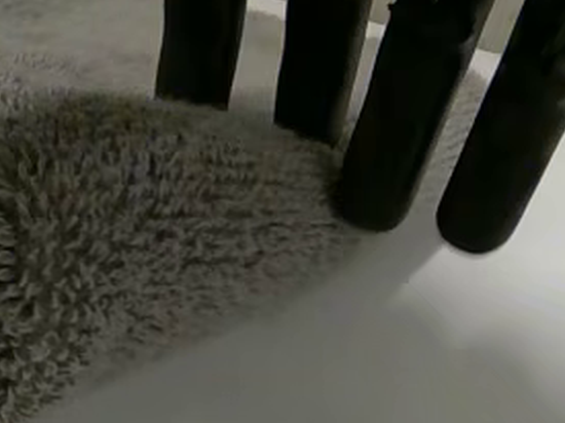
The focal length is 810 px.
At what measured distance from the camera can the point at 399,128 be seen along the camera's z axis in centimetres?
14.7

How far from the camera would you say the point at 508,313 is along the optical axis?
7.30 inches

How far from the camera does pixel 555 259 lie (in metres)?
0.220

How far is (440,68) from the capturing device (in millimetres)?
141

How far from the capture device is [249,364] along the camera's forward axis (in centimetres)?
14.7

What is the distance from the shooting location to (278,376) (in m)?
0.145

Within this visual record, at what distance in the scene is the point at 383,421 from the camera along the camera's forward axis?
14.1 cm

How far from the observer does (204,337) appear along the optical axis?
14.9 centimetres

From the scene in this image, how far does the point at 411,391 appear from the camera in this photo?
0.492 feet
